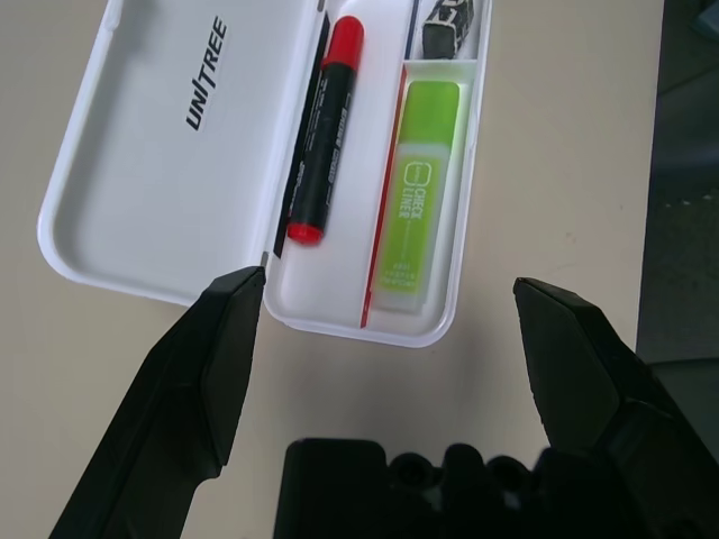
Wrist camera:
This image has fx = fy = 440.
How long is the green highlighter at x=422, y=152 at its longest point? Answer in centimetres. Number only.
11.5
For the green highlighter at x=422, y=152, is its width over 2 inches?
No.
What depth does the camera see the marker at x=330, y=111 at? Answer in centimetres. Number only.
21.9
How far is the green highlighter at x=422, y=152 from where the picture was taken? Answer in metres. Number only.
0.206
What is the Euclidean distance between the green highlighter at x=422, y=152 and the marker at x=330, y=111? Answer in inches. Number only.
2.0
